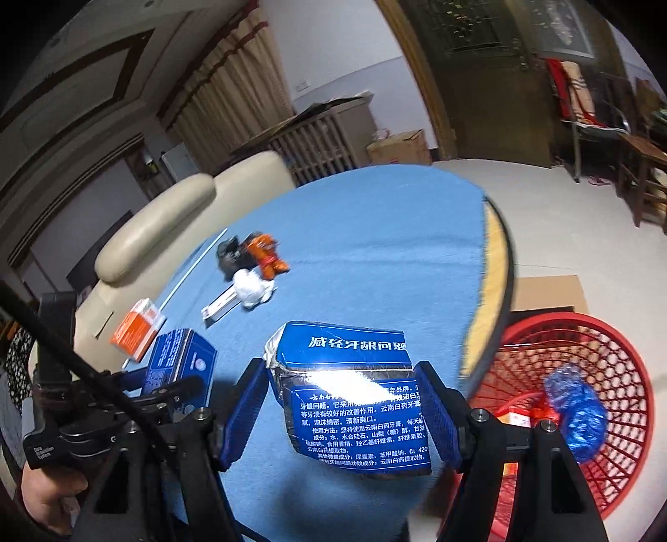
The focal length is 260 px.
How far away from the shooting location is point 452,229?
31.5cm

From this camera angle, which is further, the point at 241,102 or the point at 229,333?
the point at 241,102

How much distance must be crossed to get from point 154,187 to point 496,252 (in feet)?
15.956

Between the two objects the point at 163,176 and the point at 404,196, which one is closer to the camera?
the point at 404,196

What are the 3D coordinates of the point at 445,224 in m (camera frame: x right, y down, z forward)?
(0.152, -0.097, 0.331)

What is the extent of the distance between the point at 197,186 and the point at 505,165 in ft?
7.549

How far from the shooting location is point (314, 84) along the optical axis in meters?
2.051

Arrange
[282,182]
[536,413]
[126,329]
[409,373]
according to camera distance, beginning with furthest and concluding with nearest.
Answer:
[282,182] > [126,329] > [536,413] > [409,373]

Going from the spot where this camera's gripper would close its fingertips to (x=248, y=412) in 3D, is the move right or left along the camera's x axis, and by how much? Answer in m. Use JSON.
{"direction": "left", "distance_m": 0.034}

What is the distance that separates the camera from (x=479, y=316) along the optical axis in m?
0.209

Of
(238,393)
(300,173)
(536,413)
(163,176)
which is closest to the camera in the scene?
(238,393)

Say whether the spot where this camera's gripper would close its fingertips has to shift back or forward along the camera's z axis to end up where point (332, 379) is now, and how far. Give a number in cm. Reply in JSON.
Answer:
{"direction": "back", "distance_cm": 2.8}

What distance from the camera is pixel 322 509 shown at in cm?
14.1

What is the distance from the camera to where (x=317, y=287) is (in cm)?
34.2

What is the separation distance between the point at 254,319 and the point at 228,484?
225 millimetres

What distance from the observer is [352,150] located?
6.222 ft

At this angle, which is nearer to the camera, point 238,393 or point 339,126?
point 238,393

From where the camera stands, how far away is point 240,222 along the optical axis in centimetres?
80.5

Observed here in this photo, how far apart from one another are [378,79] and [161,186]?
383.7 cm

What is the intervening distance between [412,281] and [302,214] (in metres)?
0.387

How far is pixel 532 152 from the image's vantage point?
1456 mm

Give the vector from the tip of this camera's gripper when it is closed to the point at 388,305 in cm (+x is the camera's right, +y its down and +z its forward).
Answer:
(5.2, -2.4, 13.8)

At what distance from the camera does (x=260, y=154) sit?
3.206ft

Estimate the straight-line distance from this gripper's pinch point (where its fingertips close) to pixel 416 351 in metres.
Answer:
0.110

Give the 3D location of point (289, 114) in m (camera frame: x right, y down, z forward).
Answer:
(-0.555, -2.090, 2.418)

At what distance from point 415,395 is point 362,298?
198 millimetres

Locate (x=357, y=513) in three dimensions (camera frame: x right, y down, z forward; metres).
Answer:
(0.014, 0.156, 0.132)
